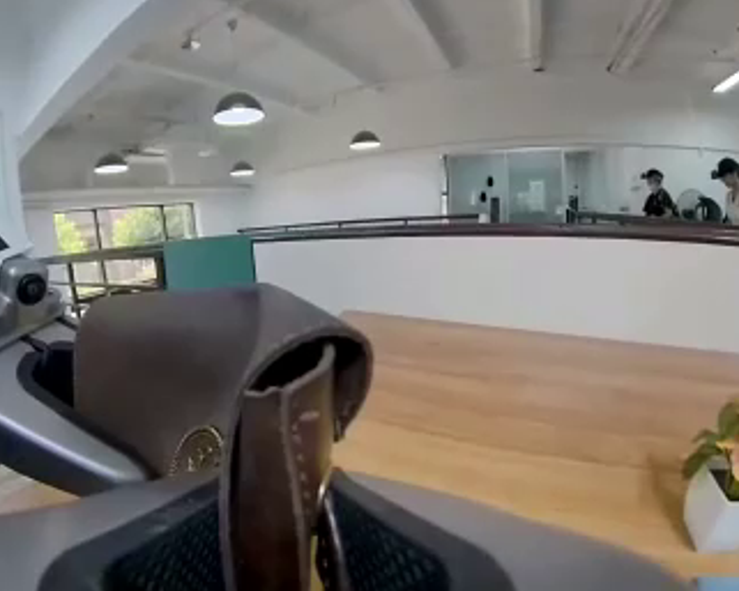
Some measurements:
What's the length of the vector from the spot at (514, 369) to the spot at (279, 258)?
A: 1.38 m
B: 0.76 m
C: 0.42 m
B
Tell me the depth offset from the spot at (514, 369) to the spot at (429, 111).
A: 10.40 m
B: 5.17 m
B
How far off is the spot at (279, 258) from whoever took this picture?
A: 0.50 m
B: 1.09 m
B
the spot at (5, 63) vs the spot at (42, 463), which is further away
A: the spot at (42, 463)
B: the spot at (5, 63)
B
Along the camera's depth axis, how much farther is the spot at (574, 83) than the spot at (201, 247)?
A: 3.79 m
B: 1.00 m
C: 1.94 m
A
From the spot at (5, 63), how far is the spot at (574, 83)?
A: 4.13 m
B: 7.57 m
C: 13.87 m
B
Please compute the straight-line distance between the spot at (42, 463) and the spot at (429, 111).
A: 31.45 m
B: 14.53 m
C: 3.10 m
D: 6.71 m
D
